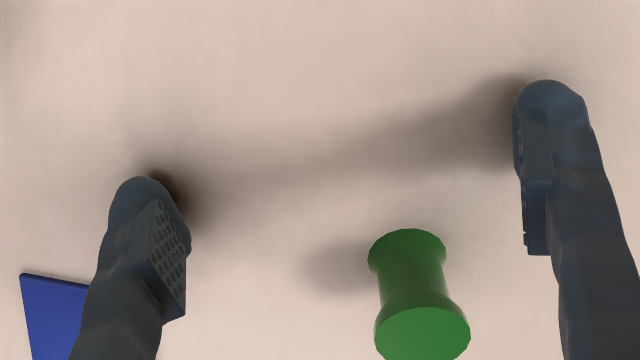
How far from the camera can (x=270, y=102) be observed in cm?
12.8

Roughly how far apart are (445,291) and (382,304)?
20 millimetres

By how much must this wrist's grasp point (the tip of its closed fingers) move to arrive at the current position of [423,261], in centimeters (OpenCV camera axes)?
(2.9, 2.9, 0.8)

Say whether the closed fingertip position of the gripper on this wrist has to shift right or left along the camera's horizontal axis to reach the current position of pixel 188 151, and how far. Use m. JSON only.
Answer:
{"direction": "left", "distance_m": 0.045}

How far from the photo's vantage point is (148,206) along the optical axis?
0.13 m

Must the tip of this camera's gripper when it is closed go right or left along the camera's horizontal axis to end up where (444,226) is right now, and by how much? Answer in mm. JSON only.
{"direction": "right", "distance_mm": 37}

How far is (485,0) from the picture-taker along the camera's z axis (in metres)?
0.11

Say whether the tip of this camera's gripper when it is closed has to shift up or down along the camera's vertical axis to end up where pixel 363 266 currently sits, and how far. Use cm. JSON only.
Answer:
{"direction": "down", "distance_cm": 3.4}

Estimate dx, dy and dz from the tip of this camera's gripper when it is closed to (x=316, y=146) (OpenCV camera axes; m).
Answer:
(-0.005, -0.007, 0.000)

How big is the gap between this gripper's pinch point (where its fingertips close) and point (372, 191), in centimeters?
1.6

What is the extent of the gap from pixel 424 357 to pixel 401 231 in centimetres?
4.0

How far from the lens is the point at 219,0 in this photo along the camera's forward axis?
0.11 metres

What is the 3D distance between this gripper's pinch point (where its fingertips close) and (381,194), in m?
0.02

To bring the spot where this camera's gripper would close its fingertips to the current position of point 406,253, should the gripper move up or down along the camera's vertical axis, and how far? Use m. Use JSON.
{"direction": "down", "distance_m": 0.027}

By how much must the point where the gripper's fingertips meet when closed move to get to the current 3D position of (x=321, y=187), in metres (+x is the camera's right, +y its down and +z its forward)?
(-0.004, 0.005, 0.008)

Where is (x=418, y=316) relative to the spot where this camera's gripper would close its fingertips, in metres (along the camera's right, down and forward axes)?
(0.023, 0.041, -0.010)

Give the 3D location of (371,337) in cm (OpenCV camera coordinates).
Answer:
(2.1, 6.5, 18.4)

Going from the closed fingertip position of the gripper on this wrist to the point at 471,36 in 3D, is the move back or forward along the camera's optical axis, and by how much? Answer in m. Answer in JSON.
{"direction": "back", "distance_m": 0.019}

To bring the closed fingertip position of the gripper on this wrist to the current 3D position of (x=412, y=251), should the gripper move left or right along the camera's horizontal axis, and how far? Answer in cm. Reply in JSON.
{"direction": "right", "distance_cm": 2.6}

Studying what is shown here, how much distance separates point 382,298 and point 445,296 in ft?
0.06
